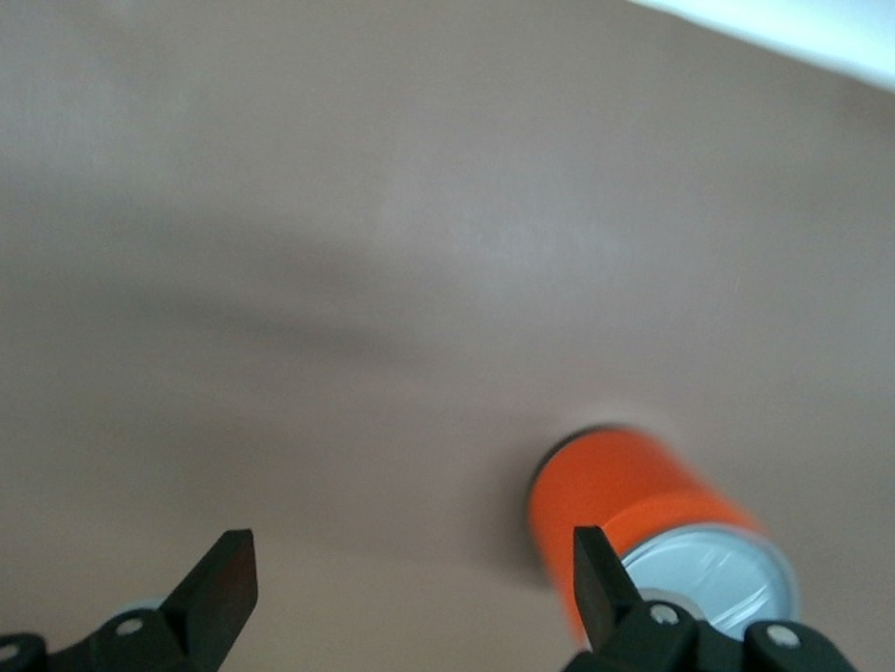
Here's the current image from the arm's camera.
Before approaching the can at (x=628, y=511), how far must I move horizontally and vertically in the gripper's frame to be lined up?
right 15.8 cm / down 11.3 cm

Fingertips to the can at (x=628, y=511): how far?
32.7 cm

